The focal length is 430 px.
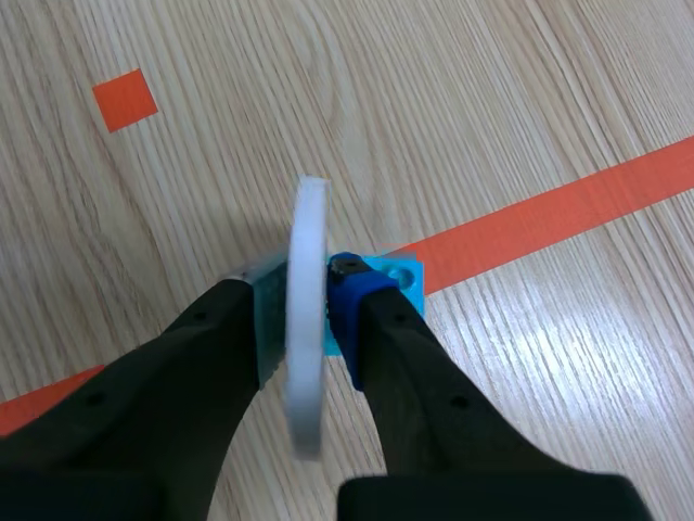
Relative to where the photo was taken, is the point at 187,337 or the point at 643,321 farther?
the point at 643,321

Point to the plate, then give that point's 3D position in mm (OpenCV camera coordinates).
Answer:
(309, 233), at (-10, -5, 96)

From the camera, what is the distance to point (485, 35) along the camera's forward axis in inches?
7.75

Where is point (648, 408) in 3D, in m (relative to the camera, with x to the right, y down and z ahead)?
(0.123, 0.063, 0.174)

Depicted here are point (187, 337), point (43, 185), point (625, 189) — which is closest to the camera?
point (187, 337)

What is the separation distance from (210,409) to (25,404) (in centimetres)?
11.8

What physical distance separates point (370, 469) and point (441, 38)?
0.619ft

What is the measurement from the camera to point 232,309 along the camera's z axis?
0.095 m

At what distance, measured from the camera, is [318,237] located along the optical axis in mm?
96

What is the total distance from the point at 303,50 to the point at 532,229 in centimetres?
12.8

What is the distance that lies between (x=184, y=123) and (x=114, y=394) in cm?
14.2

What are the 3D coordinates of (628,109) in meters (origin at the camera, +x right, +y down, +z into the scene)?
(0.129, -0.070, 0.197)

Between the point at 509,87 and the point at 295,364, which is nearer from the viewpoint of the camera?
the point at 295,364

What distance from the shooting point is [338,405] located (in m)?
0.165

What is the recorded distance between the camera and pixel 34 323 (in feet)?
0.526

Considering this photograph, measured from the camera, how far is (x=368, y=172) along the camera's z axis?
181 mm

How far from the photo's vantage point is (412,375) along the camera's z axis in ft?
0.237

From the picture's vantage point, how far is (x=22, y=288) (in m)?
0.162
